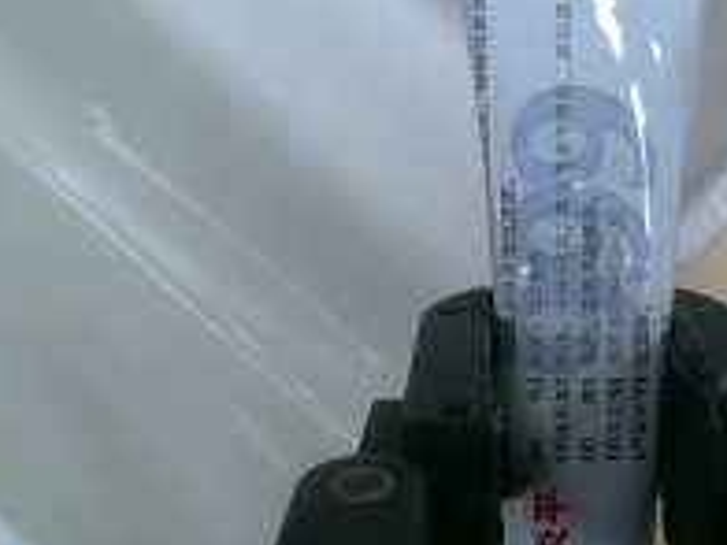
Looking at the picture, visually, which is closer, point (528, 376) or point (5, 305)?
point (528, 376)

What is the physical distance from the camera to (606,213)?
82 millimetres

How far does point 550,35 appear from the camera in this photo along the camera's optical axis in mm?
79

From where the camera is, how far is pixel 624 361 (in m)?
0.086

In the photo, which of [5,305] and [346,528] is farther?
[5,305]

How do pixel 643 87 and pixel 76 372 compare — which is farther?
pixel 76 372

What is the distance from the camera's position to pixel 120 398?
23.8 centimetres

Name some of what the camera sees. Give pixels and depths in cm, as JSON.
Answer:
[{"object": "bin", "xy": [5, 150], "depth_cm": 29.6}, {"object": "tube", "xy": [587, 205], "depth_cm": 8.2}]

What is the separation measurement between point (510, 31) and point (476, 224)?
0.183 meters

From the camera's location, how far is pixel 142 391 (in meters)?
0.249

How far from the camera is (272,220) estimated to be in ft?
0.911

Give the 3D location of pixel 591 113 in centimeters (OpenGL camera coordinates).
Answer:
(2.3, 1.6, -8.0)

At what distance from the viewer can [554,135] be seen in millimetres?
81

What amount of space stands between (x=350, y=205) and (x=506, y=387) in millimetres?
186

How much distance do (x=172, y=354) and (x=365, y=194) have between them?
0.268 ft

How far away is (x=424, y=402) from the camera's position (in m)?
0.077

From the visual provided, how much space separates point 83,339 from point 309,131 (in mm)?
94

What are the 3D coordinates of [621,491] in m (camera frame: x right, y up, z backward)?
(0.030, -0.026, -0.090)
